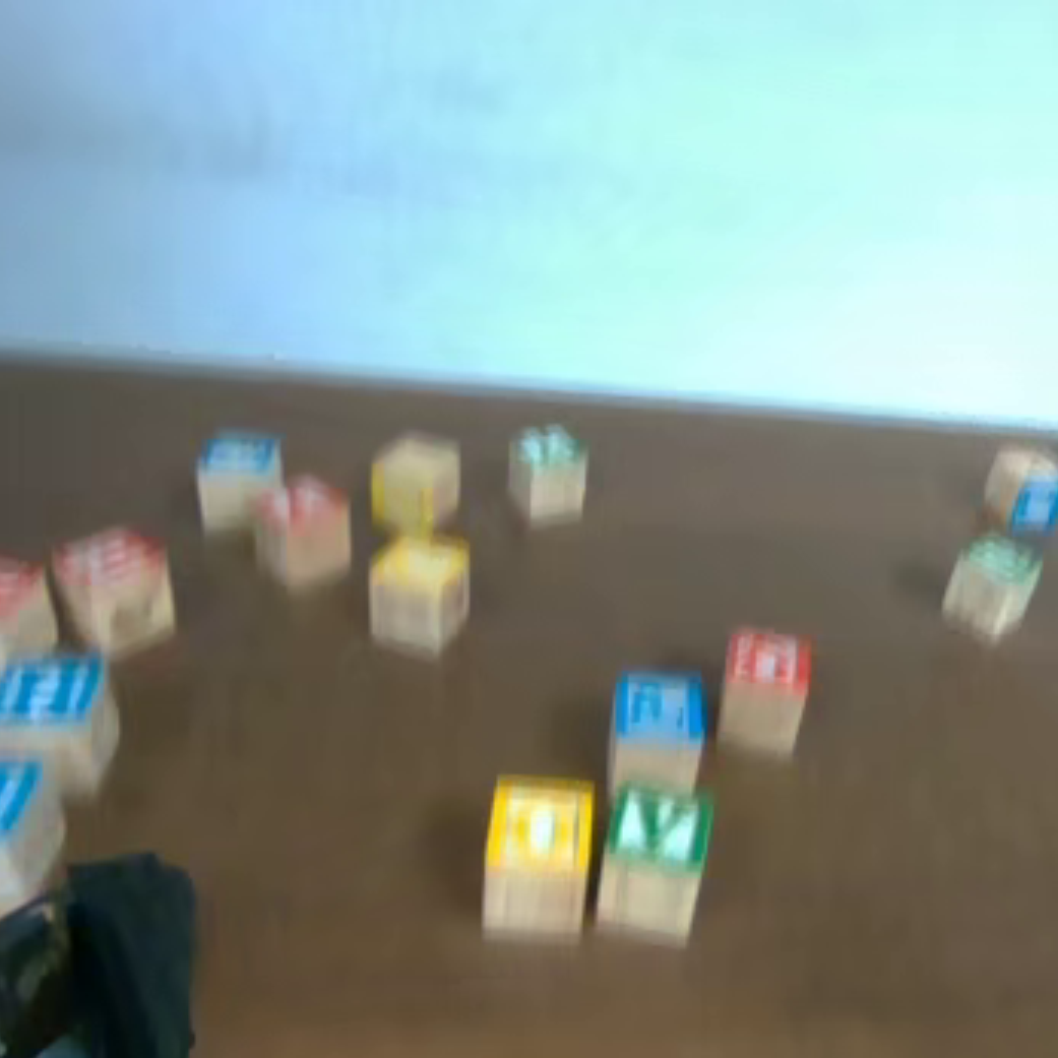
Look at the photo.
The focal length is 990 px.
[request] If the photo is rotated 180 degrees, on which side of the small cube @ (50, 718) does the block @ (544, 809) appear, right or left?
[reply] left
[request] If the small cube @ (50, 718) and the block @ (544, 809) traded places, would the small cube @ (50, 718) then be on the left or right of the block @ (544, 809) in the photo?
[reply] right
